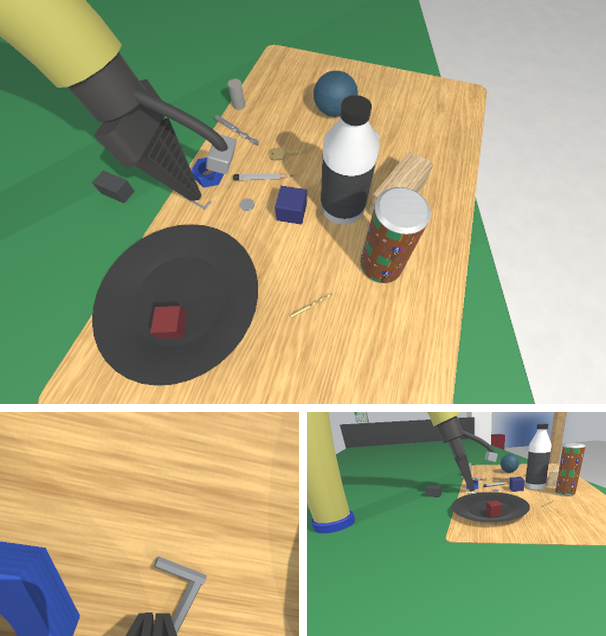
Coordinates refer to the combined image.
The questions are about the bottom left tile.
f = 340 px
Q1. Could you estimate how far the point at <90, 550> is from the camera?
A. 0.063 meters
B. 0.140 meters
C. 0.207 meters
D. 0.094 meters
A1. D

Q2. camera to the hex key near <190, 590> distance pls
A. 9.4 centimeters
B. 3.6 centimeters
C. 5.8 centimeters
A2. A

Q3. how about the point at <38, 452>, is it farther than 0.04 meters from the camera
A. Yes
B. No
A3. A

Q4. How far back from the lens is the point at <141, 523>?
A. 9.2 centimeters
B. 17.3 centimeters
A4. A

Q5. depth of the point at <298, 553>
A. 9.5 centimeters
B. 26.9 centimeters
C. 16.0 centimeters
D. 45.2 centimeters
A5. A

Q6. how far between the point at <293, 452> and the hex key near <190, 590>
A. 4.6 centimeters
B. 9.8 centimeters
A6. A

